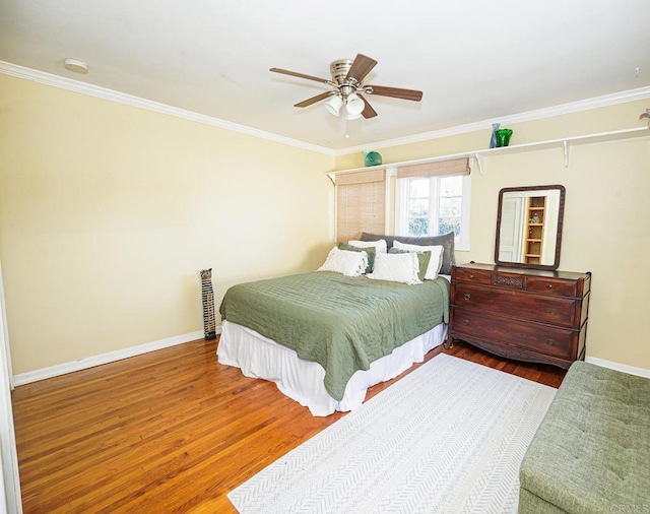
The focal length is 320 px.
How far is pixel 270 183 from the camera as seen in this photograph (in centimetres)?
416

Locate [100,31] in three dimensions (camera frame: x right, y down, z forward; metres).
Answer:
(-1.36, -1.36, 1.91)

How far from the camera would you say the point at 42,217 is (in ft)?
8.46

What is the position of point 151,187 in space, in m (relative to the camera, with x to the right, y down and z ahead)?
(-1.72, -0.69, 3.14)

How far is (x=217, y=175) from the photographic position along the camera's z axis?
362 cm

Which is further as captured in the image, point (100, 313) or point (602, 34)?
point (100, 313)

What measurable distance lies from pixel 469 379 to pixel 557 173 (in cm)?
214

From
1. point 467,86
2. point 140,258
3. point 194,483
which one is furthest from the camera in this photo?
point 140,258

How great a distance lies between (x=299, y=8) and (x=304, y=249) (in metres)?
3.26

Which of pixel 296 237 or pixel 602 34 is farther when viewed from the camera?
pixel 296 237

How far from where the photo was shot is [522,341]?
9.21 feet

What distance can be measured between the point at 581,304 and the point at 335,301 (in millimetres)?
1987

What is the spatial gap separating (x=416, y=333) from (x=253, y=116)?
2.77 meters

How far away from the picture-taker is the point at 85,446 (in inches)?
75.0

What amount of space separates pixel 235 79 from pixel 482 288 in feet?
9.38

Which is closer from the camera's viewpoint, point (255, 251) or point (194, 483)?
point (194, 483)

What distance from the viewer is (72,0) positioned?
1.64 metres

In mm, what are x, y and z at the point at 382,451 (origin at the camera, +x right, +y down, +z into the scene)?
(336, 1139, 1853)

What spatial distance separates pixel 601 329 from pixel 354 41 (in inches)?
128

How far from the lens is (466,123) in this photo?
11.7ft

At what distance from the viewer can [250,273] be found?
4039mm

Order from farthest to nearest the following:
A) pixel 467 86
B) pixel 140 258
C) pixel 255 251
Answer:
pixel 255 251, pixel 140 258, pixel 467 86

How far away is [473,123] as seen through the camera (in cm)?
354
